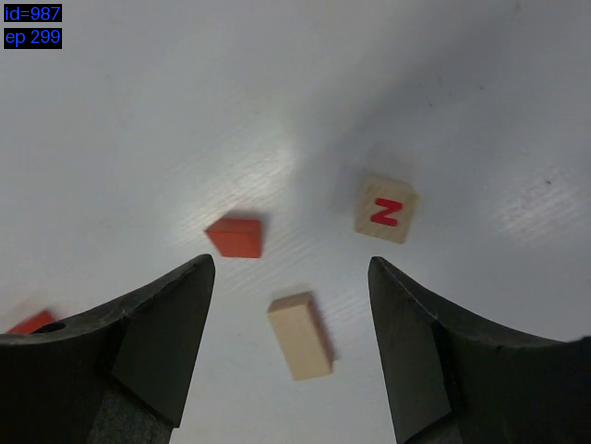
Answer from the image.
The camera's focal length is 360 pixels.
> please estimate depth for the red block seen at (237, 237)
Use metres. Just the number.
0.227
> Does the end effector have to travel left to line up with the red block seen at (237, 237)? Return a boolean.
True
